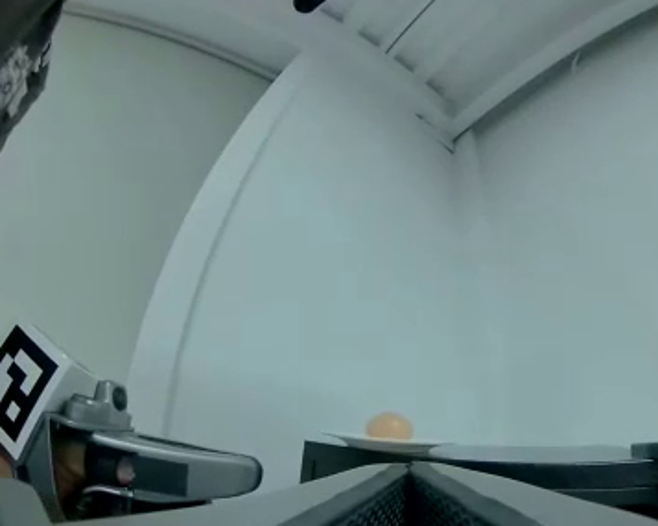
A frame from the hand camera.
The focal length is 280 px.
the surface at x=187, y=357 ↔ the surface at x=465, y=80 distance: 1.848 m
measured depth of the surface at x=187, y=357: 0.616 m
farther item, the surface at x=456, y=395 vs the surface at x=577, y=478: the surface at x=456, y=395
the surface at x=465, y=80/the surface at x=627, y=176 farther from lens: the surface at x=465, y=80
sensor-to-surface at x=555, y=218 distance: 0.820 m
